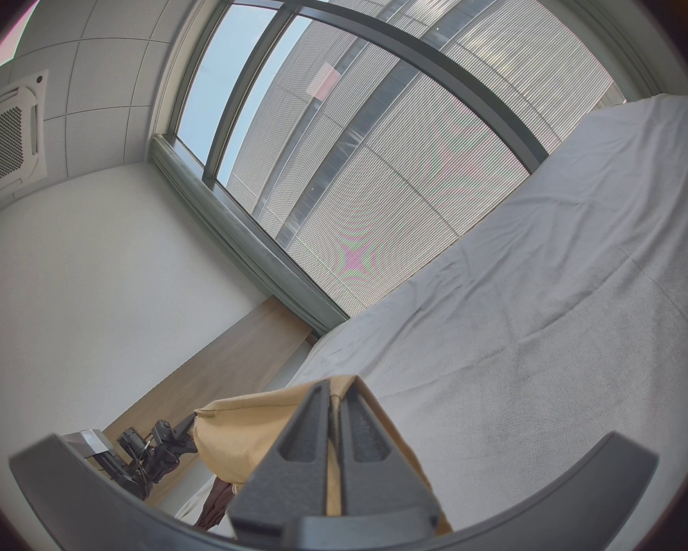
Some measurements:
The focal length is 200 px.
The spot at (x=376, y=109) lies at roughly 850 mm from the camera.
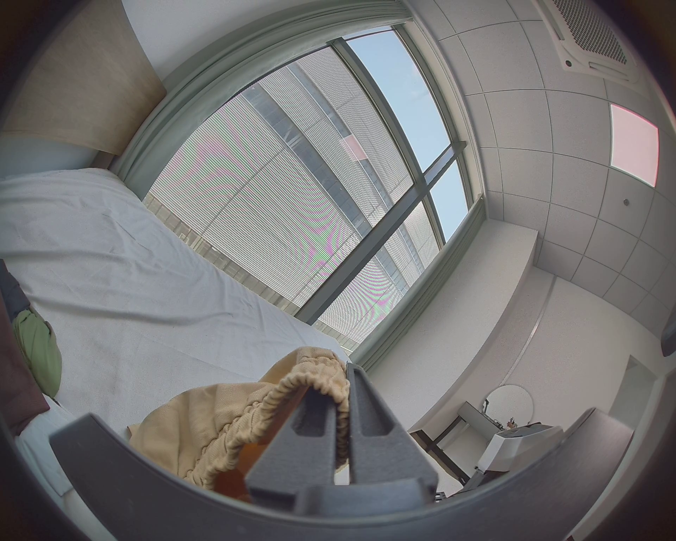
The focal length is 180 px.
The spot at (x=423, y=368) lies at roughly 1667 mm from the camera.
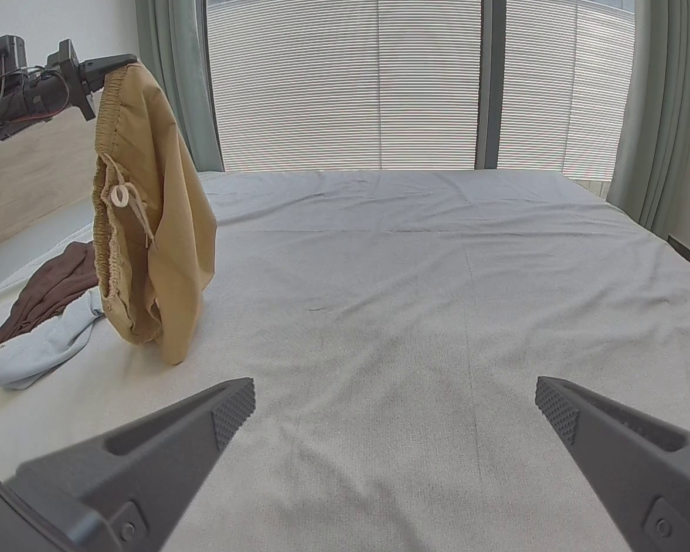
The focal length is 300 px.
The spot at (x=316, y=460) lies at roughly 317 mm from the camera.
